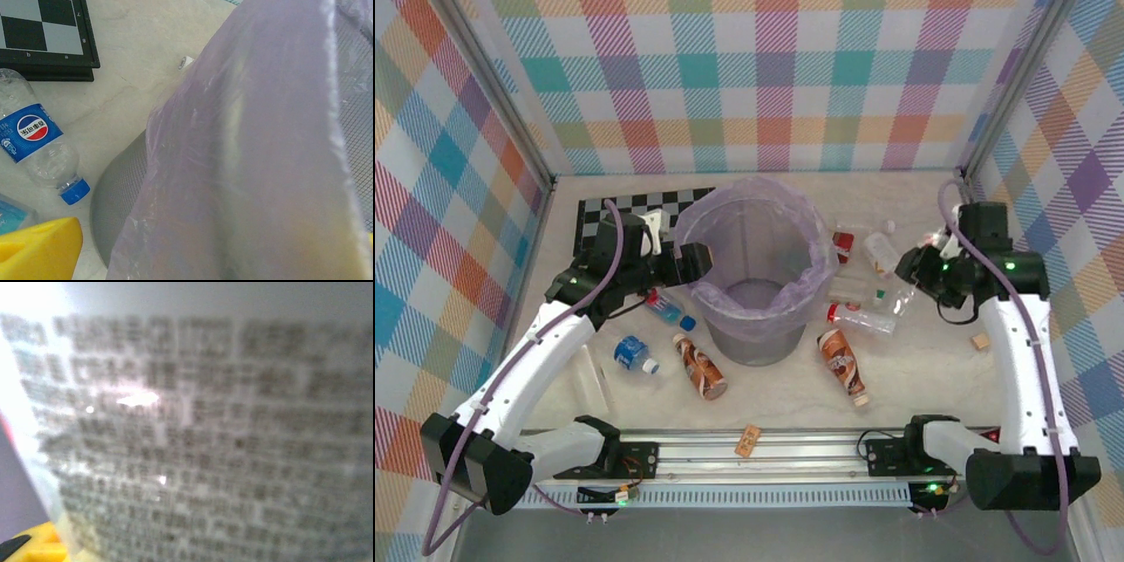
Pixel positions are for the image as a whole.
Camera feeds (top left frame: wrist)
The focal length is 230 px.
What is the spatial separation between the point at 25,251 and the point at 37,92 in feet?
0.940

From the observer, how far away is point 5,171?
0.252m

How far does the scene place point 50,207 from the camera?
0.267 metres

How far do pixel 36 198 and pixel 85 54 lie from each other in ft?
0.615

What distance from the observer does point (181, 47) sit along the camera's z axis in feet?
1.489

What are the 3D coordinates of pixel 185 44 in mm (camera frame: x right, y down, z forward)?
(-3, -190, 463)

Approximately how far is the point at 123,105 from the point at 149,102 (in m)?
0.046

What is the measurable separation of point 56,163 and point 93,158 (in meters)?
0.066

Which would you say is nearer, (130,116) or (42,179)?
(42,179)

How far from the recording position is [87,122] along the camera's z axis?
0.317m

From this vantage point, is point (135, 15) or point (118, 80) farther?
point (135, 15)

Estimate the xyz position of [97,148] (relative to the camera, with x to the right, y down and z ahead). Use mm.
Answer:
(-122, 11, 316)

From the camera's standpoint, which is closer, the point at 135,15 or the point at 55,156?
the point at 55,156

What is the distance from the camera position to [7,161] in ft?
0.839

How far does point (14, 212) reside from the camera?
0.227m

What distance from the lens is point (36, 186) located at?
0.865ft

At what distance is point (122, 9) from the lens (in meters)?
0.401
